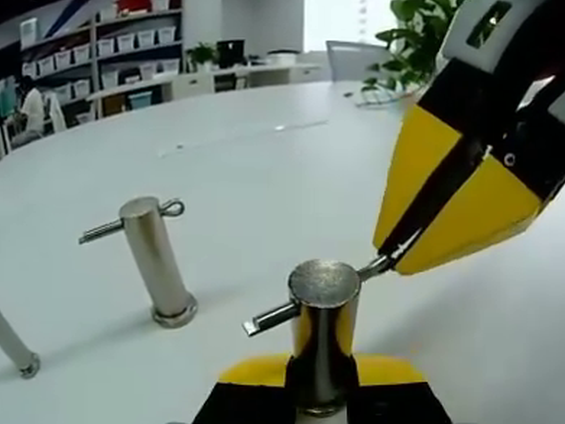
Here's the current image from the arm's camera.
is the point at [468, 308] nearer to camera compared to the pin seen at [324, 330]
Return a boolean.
false
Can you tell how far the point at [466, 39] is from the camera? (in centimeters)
7.8 centimeters
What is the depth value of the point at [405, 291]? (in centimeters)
15.9 centimeters
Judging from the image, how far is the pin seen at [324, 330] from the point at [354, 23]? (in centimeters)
385.8 centimeters
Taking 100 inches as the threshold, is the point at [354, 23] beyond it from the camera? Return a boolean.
true
